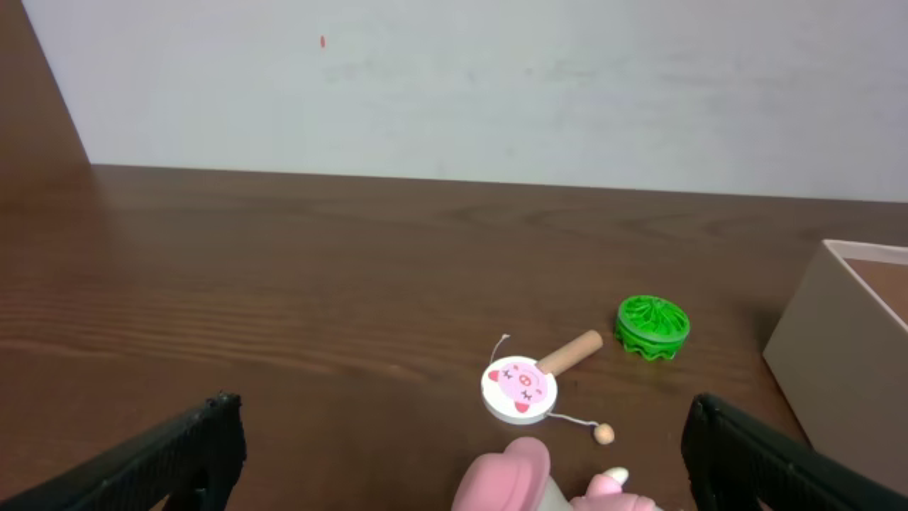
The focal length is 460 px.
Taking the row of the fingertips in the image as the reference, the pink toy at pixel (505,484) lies below it.
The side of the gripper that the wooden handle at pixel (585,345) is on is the right.
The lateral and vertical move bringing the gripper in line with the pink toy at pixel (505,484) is 0.021 m to the right and 0.106 m down.
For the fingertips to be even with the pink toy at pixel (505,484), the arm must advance 0.066 m.
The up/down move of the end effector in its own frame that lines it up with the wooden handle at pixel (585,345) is 0.134 m down.
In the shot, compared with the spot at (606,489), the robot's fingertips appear higher.
